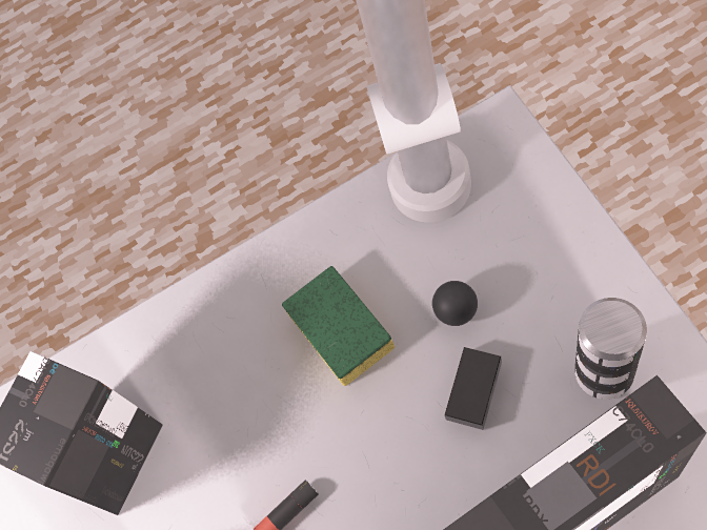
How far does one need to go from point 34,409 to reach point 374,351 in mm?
307

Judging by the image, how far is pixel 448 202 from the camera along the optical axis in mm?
1028

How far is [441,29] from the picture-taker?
82.22 inches

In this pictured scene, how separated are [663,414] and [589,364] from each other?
4.44 inches

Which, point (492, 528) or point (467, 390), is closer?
point (492, 528)

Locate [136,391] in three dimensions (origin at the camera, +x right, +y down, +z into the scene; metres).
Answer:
(-0.214, 0.125, 1.045)

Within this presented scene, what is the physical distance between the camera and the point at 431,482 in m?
0.96

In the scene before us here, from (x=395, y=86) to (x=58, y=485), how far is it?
16.78 inches

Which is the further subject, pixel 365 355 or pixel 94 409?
pixel 365 355

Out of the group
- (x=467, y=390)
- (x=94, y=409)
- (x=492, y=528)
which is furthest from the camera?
(x=467, y=390)

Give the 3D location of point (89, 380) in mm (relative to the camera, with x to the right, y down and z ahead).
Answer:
(-219, 96, 879)

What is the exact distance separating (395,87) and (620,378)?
30.9 cm

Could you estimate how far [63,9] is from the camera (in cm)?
226.5

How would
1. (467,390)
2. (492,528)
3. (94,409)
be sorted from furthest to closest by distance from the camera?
(467,390)
(94,409)
(492,528)

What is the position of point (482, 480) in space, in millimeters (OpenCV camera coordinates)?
(116, 194, 959)

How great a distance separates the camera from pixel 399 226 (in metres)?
1.06

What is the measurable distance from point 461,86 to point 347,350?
45.10 inches

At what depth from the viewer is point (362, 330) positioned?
0.99 m

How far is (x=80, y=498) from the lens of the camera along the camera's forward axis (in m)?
0.92

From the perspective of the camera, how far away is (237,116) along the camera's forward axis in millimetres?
2094

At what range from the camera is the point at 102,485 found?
950mm

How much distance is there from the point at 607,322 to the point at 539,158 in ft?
0.85
